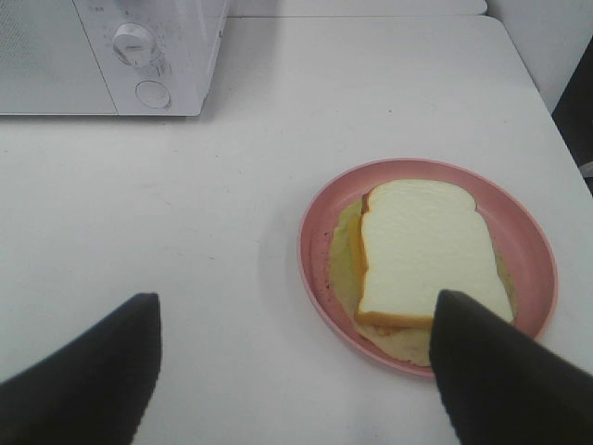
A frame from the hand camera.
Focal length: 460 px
* **closer: pixel 528,248 or pixel 479,374:** pixel 479,374
* **pixel 175,19 camera depth (centimetres):** 43
* **pixel 167,211 to pixel 175,19 dist (centimetres):** 18
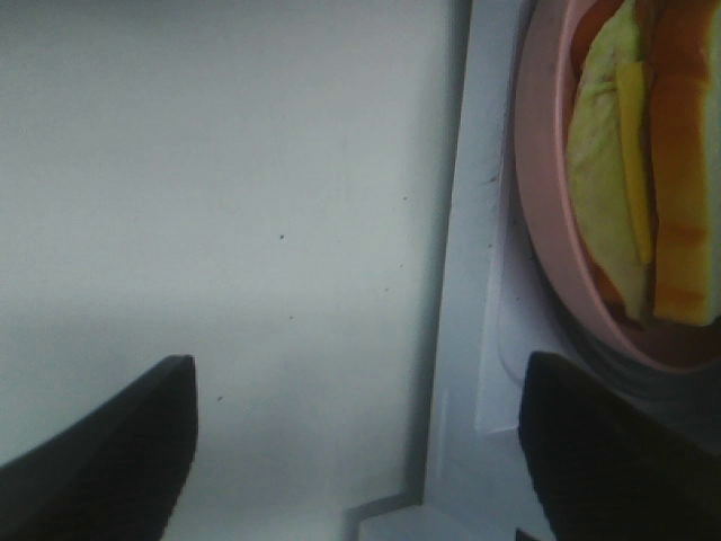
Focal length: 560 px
* **closer: pixel 335,28 or pixel 570,391:** pixel 570,391
* **pixel 628,135 camera depth (centimetres):** 24
* **pixel 335,28 to pixel 570,391 dist (centimetres):** 19
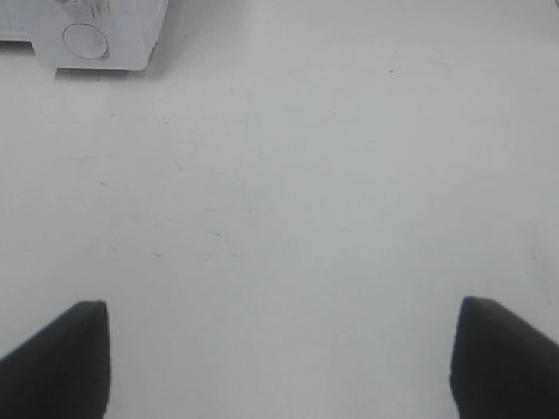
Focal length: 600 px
* **closer: pixel 234,412 or pixel 208,71:** pixel 234,412
* **pixel 10,358 camera depth (centimetres):** 9
* **pixel 511,370 to pixel 208,71 dist (centimetres):** 48
